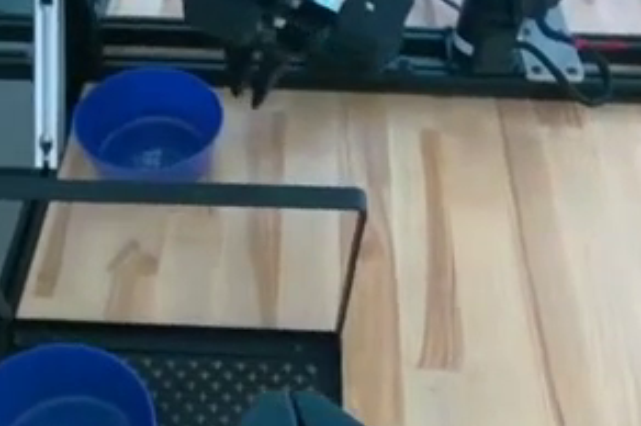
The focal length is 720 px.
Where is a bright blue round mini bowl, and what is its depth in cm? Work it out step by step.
Location: (145, 124)
Opposite edges: (73, 125), (220, 125)
Size in pixels = 220 - 73 = 147 px
Real size ~ 11.9 cm
Distance from the camera = focal length * real size / size in pixels = 720 * 11.9 / 147 = 58.3 cm
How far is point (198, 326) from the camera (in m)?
0.51
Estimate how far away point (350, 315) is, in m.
0.51
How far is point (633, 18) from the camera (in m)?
0.69
